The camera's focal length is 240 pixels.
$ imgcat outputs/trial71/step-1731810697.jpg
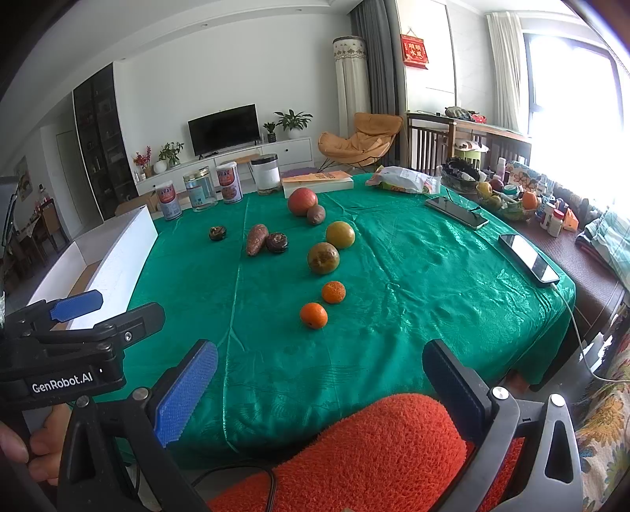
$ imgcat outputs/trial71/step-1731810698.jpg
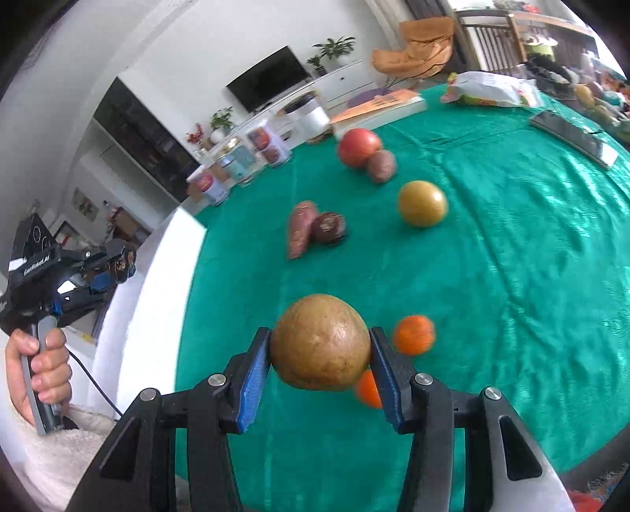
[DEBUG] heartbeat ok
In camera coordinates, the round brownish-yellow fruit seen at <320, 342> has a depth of 0.09 metres.
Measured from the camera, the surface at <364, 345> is 0.10 metres away.
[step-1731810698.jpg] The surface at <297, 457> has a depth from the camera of 0.17 metres.
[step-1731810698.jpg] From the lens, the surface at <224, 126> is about 2.44 metres away.
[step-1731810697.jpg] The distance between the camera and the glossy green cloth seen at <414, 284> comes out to 0.34 metres.
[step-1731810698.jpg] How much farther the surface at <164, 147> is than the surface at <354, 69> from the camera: 0.57 metres.
